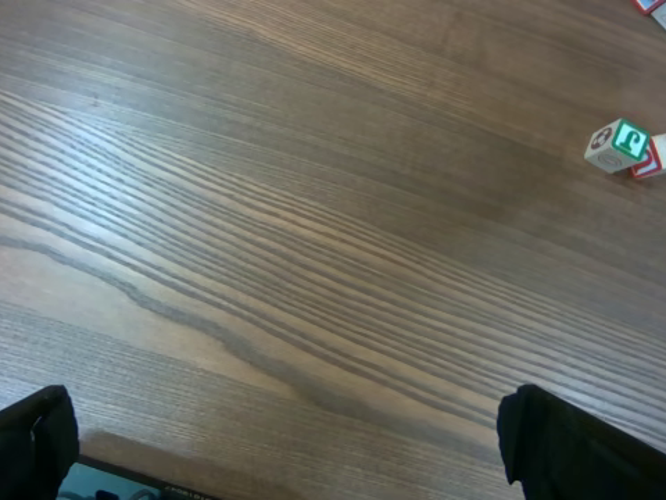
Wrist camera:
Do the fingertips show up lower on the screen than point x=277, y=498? No.
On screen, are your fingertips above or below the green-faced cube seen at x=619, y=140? In the shot, the fingertips are below the green-faced cube seen at x=619, y=140.
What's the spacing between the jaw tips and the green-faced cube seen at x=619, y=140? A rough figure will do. Around 41 cm to the green-faced cube seen at x=619, y=140.
